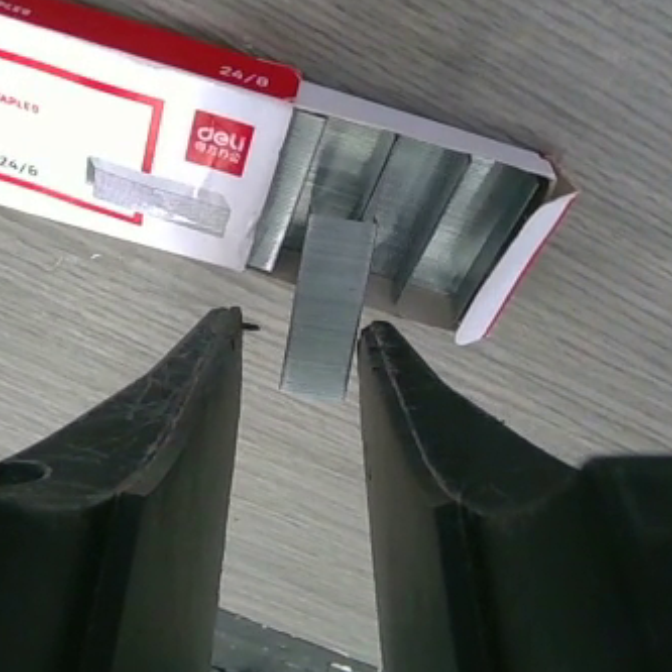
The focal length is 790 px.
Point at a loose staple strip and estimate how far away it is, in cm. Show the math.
Pixel: (327, 299)
Edge pixels: (311, 399), (342, 220)
Size in pixels = sqrt((342 - 311)**2 + (399 - 220)**2) = 182 px
True size ~ 3.5 cm
Distance from the camera = focal length * true size / size in pixels = 790 * 3.5 / 182 = 15.2 cm
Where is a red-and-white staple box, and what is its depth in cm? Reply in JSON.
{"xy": [77, 130], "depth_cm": 13.3}
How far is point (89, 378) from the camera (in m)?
0.193
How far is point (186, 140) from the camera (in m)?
0.131
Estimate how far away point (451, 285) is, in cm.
14.9
